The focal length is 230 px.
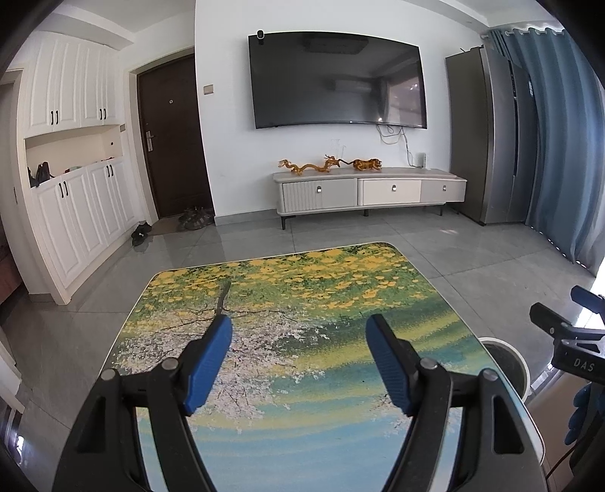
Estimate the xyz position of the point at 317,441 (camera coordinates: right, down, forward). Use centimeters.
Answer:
(1.8, 19.2, 18.2)

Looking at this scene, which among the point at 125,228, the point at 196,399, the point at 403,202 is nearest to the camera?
the point at 196,399

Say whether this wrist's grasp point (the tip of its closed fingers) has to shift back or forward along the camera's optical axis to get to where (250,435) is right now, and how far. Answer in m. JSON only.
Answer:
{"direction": "forward", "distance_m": 0.060}

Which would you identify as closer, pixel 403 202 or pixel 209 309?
pixel 209 309

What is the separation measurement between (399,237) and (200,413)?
164.5 cm

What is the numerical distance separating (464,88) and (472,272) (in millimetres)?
1793

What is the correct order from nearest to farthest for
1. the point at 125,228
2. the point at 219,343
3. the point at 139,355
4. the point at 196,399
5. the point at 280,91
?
the point at 196,399
the point at 219,343
the point at 139,355
the point at 280,91
the point at 125,228

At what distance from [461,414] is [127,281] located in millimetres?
1870

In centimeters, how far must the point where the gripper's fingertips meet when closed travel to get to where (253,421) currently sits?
17.6

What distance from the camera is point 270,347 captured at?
305mm

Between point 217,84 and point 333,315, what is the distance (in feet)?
6.696

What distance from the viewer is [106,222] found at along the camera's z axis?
1.686 metres

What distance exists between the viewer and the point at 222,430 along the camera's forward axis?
194mm

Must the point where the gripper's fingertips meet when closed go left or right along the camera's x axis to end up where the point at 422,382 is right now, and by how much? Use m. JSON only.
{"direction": "right", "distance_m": 0.043}

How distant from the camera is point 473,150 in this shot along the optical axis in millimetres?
1559

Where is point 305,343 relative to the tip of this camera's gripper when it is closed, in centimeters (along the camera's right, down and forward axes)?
(0.9, 8.8, 17.7)

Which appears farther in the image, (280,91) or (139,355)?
(280,91)

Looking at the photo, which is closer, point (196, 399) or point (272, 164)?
point (196, 399)

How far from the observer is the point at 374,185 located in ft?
5.672

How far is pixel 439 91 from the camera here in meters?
1.579

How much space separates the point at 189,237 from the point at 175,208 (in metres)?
0.906

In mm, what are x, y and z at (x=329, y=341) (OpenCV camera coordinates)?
(42, 121, 307)

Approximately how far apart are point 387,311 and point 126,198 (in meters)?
2.798

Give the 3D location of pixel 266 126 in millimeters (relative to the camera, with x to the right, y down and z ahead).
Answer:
(-270, -1031, 1653)

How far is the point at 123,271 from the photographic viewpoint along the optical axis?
1.507 meters

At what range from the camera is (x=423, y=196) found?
181.4 cm

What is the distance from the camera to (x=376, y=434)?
0.589 feet
